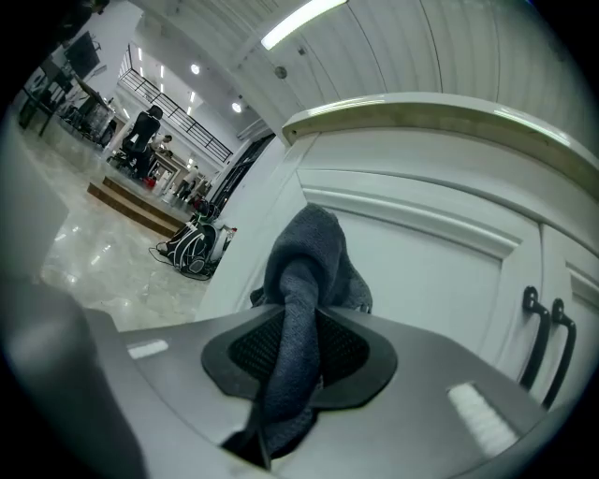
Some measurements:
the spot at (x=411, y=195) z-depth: 9.8 centimeters
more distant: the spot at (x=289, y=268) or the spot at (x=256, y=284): The spot at (x=256, y=284)
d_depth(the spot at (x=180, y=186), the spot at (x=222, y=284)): 381.3 centimeters
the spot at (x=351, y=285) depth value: 10.0 centimeters
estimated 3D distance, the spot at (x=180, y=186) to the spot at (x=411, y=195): 626.0 centimeters
